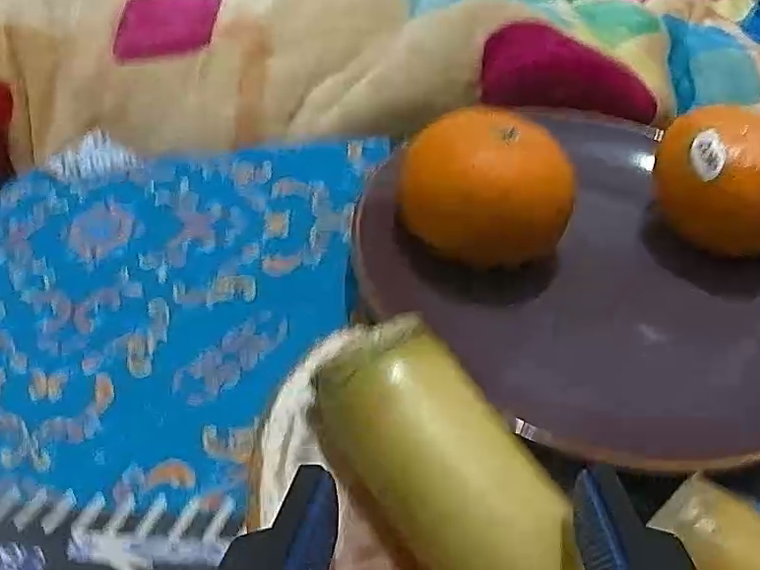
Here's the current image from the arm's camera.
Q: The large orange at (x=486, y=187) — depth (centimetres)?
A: around 19.2 centimeters
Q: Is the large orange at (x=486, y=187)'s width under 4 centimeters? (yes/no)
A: no
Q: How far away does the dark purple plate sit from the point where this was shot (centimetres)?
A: around 20.5 centimeters
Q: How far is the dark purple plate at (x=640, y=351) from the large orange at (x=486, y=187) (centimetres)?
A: around 7.7 centimeters
